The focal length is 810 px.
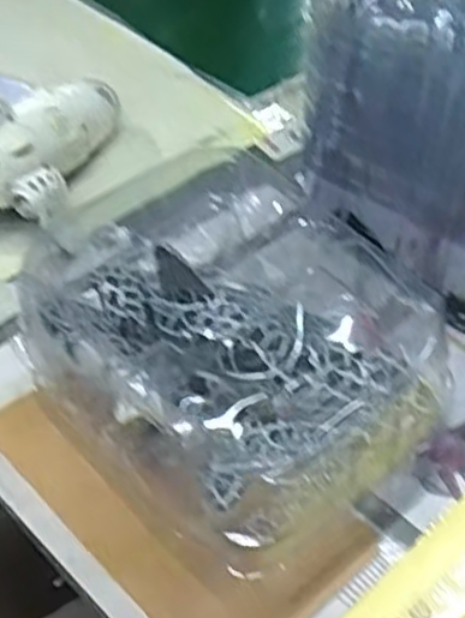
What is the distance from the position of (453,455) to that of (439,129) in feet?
0.592

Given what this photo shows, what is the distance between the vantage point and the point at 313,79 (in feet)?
1.564

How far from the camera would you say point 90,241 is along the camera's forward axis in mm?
556

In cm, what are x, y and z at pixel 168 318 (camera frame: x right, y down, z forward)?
(-3.3, 0.6, 43.2)

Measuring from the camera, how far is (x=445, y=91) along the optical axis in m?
0.415

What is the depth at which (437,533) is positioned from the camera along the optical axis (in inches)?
16.04

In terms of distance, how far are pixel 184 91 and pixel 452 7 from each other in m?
0.267

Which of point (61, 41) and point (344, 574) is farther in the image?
point (61, 41)

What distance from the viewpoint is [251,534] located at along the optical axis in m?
0.345

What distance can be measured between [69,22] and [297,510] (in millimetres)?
598

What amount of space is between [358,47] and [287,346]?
166 mm

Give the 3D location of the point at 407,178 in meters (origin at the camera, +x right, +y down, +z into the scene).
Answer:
(0.102, -0.076, 0.469)

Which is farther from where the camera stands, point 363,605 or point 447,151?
point 447,151

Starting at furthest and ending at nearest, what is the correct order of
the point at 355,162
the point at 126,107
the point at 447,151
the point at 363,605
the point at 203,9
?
the point at 203,9 > the point at 126,107 > the point at 355,162 > the point at 447,151 > the point at 363,605

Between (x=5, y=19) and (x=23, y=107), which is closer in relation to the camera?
(x=23, y=107)

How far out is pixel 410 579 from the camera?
38.9 cm

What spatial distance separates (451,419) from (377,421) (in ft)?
0.298

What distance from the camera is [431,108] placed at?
0.427 metres

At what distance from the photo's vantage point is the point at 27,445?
0.454 meters

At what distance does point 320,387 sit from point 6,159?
26.1cm

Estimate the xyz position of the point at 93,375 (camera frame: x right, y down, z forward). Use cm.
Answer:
(-6.7, 3.3, 40.0)

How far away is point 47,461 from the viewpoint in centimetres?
45.1

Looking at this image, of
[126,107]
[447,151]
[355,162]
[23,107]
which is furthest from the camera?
[126,107]
